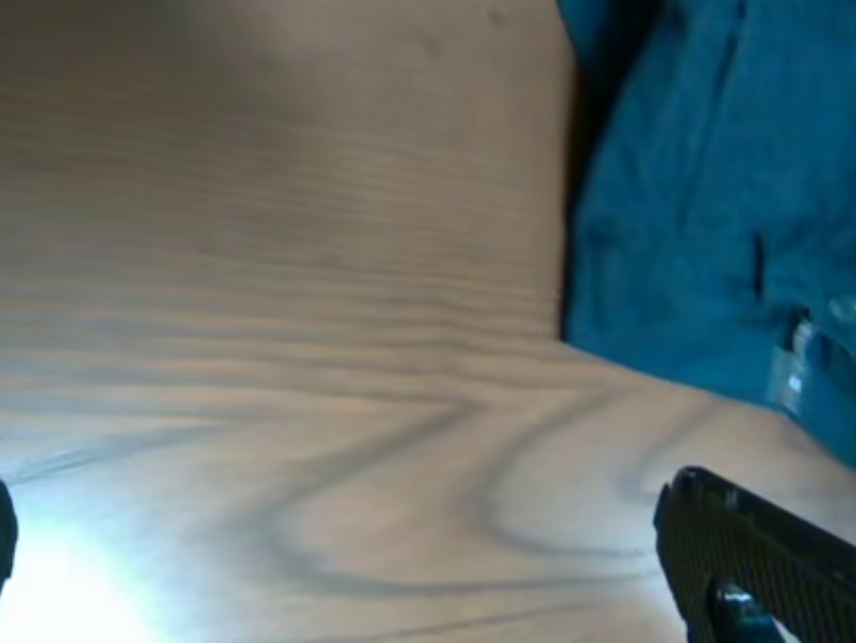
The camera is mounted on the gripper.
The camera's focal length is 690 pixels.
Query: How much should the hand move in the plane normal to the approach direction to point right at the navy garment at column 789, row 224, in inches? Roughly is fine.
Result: 10 inches to the right, then 3 inches down
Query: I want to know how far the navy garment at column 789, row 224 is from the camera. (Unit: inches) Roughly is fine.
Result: 15 inches
